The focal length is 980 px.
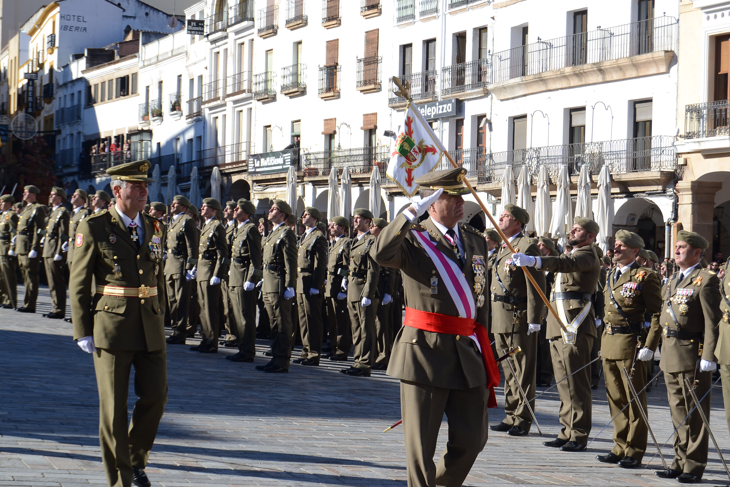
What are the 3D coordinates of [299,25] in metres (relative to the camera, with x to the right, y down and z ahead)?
(-2.81, -9.32, 41.88)

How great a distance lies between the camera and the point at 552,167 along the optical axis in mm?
30141

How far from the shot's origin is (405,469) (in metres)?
7.26

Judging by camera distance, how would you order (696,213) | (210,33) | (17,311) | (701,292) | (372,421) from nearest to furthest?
(701,292) → (372,421) → (17,311) → (696,213) → (210,33)

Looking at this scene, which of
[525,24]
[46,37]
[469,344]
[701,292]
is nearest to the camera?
[469,344]

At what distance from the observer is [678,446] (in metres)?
7.84

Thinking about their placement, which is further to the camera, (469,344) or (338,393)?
(338,393)

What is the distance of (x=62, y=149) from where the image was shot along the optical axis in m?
64.9

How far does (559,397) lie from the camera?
959 cm

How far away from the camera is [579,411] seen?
8.66m

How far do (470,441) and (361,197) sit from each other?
32681 mm

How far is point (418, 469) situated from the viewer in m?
5.64

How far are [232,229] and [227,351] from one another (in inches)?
69.3

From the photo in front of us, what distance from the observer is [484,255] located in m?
6.09

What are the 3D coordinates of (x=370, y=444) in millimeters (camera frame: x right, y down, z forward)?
(48, 1659, 8078)

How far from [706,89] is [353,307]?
16561mm

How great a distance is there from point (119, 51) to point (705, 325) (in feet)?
179

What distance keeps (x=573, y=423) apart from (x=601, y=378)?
617 cm

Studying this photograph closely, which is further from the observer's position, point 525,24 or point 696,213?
point 525,24

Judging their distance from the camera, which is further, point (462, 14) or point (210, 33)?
point (210, 33)

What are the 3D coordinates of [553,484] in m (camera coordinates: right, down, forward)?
(1.37, 1.75, 7.11)

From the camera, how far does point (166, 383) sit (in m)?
6.45

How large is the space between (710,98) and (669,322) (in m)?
19.8
